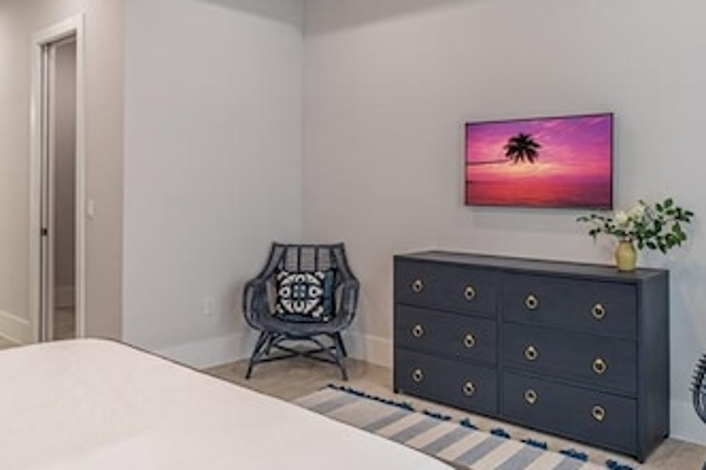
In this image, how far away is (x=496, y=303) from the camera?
134 inches

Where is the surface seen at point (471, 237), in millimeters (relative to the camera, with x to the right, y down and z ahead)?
(724, 3, 4014)

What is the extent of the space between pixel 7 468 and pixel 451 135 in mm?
3207

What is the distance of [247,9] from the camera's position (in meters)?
4.49

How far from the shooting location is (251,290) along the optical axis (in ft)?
14.4

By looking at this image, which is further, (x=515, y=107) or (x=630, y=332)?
(x=515, y=107)

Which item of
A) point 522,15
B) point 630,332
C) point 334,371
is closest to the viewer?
point 630,332

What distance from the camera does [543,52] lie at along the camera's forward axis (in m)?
3.63

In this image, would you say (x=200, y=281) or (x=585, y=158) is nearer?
(x=585, y=158)

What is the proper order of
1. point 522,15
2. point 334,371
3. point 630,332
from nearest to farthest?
point 630,332, point 522,15, point 334,371

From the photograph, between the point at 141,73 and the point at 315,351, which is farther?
the point at 315,351

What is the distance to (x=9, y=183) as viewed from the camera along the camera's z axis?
202 inches

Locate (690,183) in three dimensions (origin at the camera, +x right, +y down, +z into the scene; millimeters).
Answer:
(1637, -255, 3157)

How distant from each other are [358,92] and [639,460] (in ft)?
9.28

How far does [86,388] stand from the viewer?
1.90 m

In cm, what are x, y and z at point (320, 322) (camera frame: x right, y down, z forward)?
(-21, 55, 430)

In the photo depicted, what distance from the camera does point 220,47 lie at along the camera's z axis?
4.33m

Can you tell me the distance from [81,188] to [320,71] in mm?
1855

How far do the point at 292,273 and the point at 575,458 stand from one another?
7.05ft

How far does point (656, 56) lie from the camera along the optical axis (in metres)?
3.22

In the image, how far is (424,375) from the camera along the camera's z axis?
3.76 metres

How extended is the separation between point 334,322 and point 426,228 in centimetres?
84

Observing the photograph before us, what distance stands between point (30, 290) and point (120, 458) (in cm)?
392
